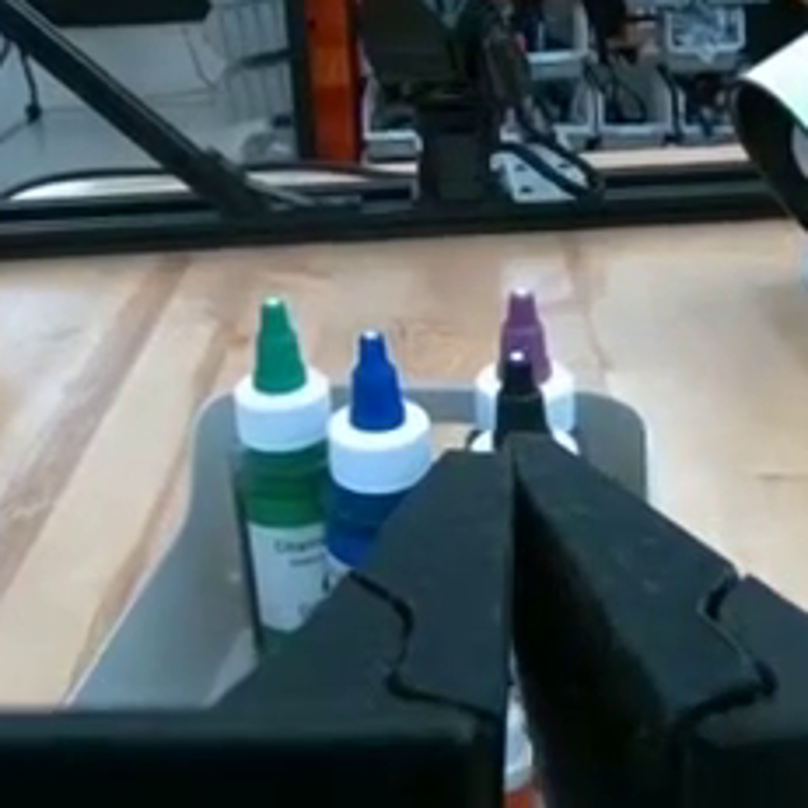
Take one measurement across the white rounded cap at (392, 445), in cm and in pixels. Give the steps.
True size ≈ 2.6 cm
Edge pixels: (330, 445), (431, 445)
Size in pixels = 431 − 330 = 101 px
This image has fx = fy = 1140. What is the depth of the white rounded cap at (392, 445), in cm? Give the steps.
Distance from the camera = focal length × true size / size in pixels = 1140 × 2.6 / 101 = 29.3 cm
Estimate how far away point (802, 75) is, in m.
0.54
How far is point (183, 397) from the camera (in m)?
0.54
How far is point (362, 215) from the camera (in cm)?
73.5
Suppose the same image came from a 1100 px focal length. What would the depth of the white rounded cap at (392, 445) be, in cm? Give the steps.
Distance from the camera = focal length × true size / size in pixels = 1100 × 2.6 / 101 = 28.3 cm
